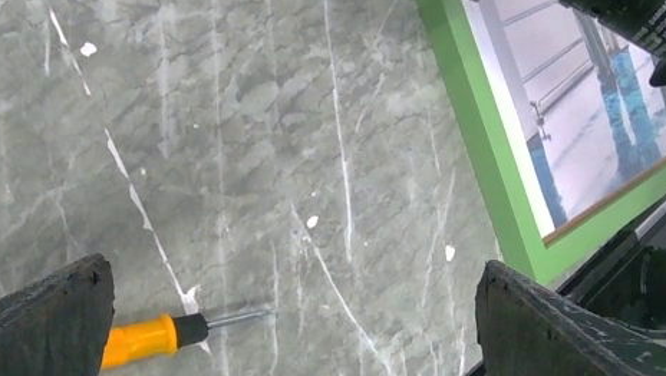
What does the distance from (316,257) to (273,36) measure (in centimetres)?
12.4

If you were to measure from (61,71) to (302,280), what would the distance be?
0.157m

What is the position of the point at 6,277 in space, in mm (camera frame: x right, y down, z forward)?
(-133, 37, 247)

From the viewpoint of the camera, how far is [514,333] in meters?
0.120

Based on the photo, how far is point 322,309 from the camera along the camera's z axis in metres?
0.335

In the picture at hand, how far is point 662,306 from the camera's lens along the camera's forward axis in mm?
490

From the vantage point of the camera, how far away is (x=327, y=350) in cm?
33.3

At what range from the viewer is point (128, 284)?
0.276 m

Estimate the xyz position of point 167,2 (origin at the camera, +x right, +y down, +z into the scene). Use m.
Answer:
(-0.083, -0.093, 0.309)

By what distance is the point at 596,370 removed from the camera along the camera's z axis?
0.281ft

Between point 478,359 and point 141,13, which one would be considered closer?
point 141,13

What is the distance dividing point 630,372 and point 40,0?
0.277 metres

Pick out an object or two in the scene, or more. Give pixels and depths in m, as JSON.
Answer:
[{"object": "orange screwdriver", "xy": [149, 339], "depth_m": 0.261}]

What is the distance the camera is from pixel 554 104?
1.566 ft

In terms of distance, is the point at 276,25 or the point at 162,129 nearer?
the point at 162,129

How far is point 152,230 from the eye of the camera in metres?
0.286

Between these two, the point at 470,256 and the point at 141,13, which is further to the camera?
the point at 470,256

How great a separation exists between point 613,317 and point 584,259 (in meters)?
0.049
